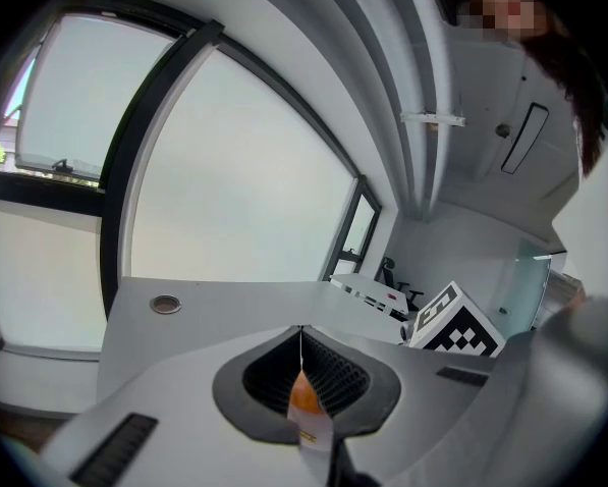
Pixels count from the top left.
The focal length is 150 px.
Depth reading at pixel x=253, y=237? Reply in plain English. Around 2.9 feet.
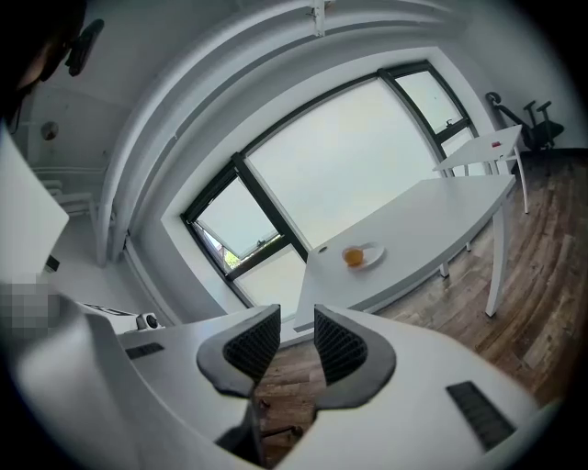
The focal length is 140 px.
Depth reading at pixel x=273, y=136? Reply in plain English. Around 3.5 feet.
